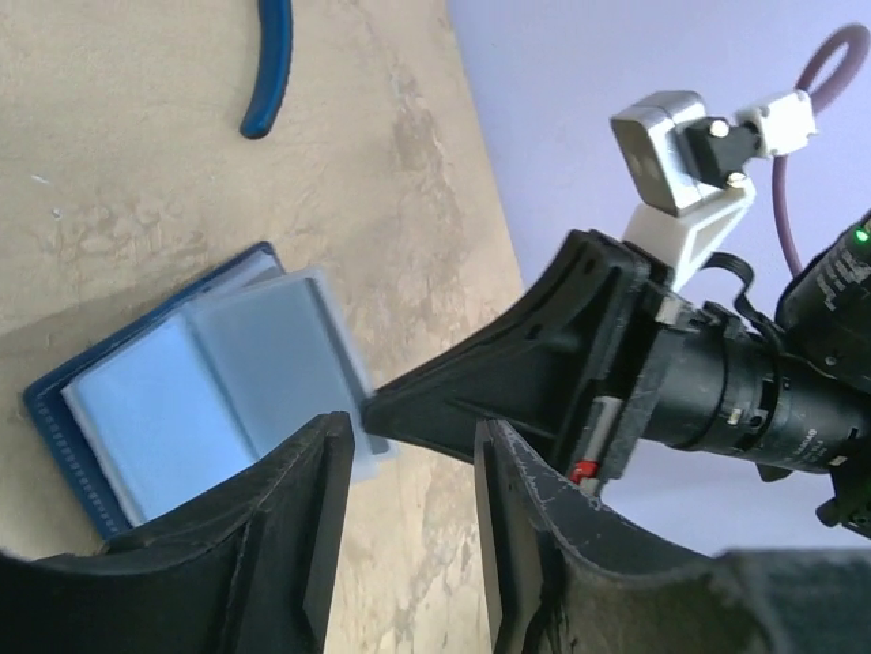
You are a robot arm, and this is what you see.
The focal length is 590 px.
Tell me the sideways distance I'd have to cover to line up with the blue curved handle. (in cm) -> 9 centimeters left.
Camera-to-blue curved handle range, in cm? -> 31 centimeters.
